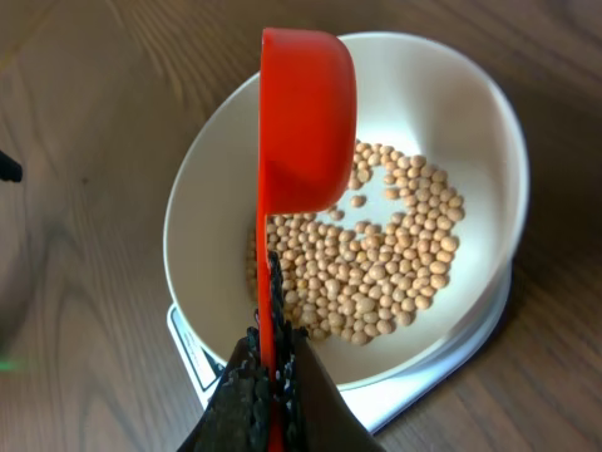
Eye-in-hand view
Report the depth value at pixel x=365, y=368.
A) 7.1 inches
B) 3.3 inches
A
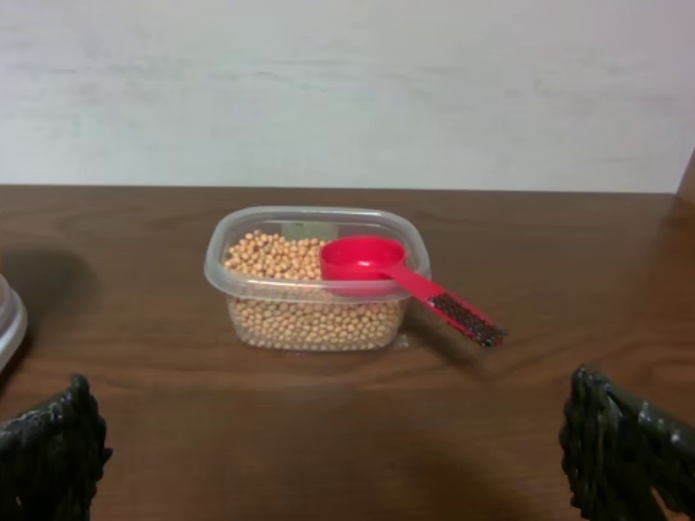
Report the depth value at pixel x=354, y=65.
A) 8.6 inches
B) 21.4 inches
C) 13.6 inches
D) 33.8 inches
B
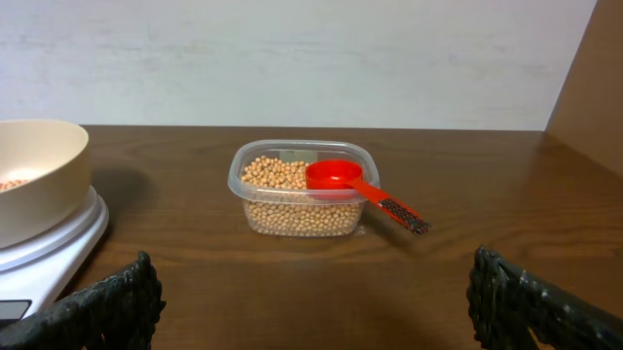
Report the depth value at pixel x=483, y=223.
A) 15.2 inches
B) 8.3 inches
C) 2.5 inches
D) 4.5 inches
A
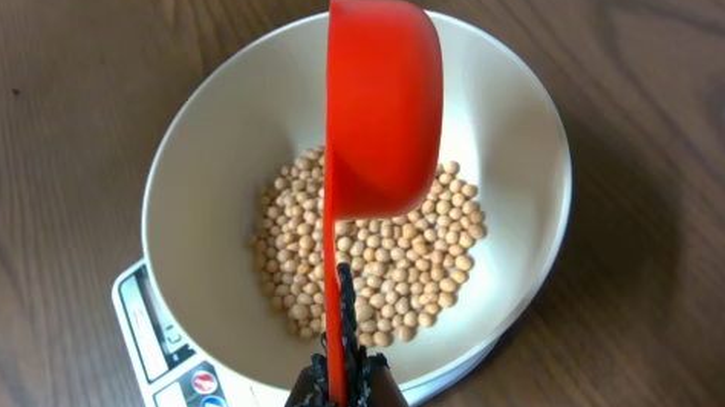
Report the depth value at pixel x=444, y=167.
A) 17.6 inches
B) 9.9 inches
B
